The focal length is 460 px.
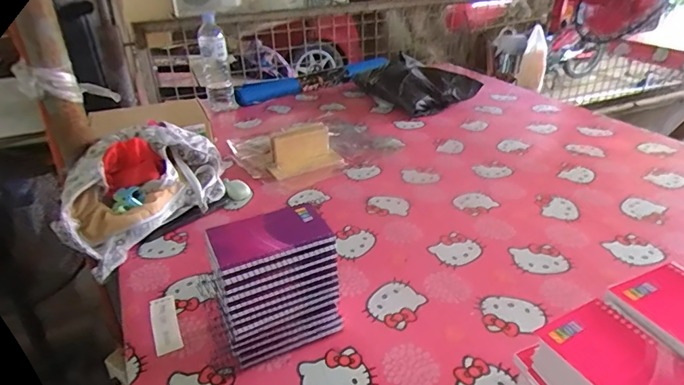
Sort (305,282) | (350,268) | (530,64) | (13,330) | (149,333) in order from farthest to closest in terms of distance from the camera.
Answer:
(530,64) → (13,330) → (350,268) → (149,333) → (305,282)

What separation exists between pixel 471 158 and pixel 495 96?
41.9 cm

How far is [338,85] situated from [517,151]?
714 mm

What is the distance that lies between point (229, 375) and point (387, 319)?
0.684 ft

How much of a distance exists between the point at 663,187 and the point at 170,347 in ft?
2.99

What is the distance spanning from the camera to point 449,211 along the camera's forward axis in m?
0.82

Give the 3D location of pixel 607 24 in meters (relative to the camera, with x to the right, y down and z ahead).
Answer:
(1.060, -0.670, 1.822)

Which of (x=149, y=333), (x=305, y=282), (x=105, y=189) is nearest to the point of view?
(x=305, y=282)

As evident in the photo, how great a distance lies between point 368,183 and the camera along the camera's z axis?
3.085ft

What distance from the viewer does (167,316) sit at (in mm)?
617

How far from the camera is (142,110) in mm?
1143

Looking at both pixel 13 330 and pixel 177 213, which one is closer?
pixel 177 213

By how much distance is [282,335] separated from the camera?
1.773 feet

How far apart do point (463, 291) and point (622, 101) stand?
2180 mm

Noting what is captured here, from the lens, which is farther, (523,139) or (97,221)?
(523,139)

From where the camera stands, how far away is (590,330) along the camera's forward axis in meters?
0.39

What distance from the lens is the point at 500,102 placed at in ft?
4.35

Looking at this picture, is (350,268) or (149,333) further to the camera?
(350,268)

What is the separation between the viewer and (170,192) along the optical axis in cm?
80.3

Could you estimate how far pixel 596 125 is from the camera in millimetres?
1148

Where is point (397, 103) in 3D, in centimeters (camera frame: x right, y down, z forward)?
(16.0, -25.4, 130.1)

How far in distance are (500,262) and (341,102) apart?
2.703 ft

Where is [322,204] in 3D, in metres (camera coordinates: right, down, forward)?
(-0.037, 0.022, 0.843)
